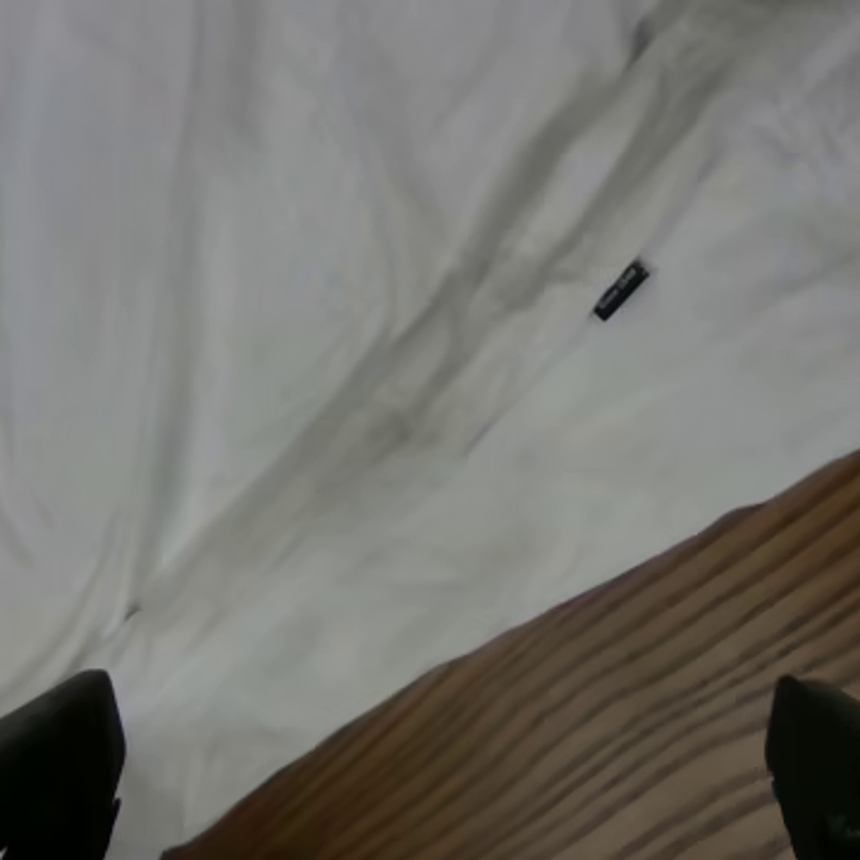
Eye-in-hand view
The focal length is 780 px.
### In tool terms, how much left/right and up/down until the tool tip points at the white fabric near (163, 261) (millimeters)? A rough figure will do.
You'd go 96 millimeters left and 17 millimeters up.

### distance left right from fingers to the small dark tag (millimeters)? A rough figure will do.
44 millimeters right, roughly.

### To point my fingers straight at the small dark tag, up or down in my image?
Up in the wrist-cam view.

### how far ahead of the gripper tips is the white fabric along its axis
Answer in millimeters. A rough figure will do.
174 millimeters.

